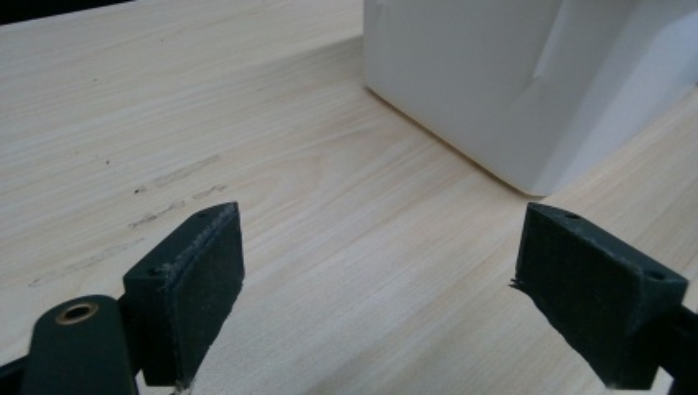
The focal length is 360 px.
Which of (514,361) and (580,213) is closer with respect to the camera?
(514,361)

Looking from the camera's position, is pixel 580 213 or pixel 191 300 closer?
pixel 191 300

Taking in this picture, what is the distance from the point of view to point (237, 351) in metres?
0.14

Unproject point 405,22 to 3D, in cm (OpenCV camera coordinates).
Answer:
(3.4, -10.2, 20.6)

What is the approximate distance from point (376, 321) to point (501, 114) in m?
0.12

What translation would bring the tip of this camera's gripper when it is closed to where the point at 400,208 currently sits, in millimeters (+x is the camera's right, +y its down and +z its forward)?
(18, 0, 81)

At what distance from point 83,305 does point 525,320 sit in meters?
0.16

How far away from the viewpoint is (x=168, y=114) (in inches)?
9.82

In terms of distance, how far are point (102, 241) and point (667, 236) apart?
0.943 ft

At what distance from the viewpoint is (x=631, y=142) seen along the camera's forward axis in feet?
0.76

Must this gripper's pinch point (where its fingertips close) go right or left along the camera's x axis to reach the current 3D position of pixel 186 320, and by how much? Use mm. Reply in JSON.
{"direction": "left", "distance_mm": 43}

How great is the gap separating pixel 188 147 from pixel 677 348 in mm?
235

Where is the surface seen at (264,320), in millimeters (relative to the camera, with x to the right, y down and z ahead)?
(-35, 52, 151)

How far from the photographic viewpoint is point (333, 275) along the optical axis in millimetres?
165

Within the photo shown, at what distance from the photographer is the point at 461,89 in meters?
0.19

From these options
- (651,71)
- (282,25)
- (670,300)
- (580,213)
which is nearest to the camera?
(670,300)

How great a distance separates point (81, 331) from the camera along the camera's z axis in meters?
0.06

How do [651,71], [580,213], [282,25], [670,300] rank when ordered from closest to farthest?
[670,300] < [651,71] < [580,213] < [282,25]

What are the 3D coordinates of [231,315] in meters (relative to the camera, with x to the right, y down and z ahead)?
(-0.050, 0.051, 0.152)

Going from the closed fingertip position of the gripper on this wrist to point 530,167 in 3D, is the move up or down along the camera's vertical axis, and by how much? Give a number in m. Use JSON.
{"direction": "up", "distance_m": 0.022}

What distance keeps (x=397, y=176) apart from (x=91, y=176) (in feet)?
0.59

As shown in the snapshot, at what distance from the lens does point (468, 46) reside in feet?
0.59

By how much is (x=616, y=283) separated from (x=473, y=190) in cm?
13.8

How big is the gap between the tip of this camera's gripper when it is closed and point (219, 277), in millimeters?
51

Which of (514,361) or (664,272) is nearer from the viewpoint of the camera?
(664,272)

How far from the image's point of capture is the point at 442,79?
203mm

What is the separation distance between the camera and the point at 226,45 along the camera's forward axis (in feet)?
1.06
